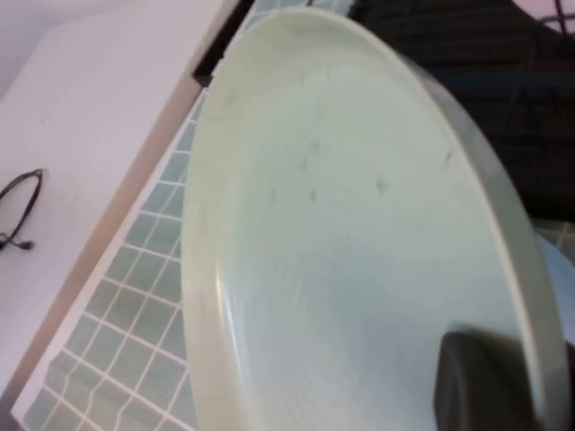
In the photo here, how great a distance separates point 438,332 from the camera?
14.2 cm

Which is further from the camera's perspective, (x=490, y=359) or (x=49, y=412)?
(x=49, y=412)

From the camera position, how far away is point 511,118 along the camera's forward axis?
378mm

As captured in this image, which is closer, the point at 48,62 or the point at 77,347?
the point at 77,347

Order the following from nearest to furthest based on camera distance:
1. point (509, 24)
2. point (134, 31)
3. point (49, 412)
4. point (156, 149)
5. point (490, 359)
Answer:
1. point (490, 359)
2. point (509, 24)
3. point (49, 412)
4. point (156, 149)
5. point (134, 31)

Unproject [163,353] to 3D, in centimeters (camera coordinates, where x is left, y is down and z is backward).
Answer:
(10.4, 11.7, -48.5)

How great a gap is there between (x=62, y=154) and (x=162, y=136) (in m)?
0.22

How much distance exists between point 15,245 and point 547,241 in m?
0.69

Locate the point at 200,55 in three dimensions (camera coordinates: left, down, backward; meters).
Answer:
(0.104, -0.219, -0.712)

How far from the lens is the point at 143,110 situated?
28.73 inches

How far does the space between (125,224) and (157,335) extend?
17.9 centimetres

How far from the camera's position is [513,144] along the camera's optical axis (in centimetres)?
36.7

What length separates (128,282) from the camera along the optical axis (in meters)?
0.56

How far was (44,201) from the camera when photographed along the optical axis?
782 millimetres

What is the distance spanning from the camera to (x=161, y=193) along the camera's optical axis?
0.61m

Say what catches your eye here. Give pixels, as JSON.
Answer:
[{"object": "plate", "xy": [350, 233]}]

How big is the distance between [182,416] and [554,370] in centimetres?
39.0

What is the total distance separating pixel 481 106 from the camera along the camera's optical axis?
1.307 ft
